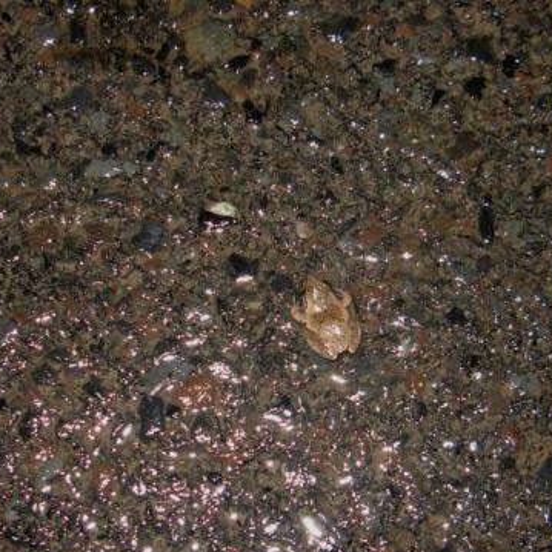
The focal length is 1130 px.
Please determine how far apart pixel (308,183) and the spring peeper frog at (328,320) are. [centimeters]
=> 4.9
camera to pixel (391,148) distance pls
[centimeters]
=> 39.2
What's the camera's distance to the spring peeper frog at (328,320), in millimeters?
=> 373
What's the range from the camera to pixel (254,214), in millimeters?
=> 382
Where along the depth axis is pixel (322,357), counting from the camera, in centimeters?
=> 37.2
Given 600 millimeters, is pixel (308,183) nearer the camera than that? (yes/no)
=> yes
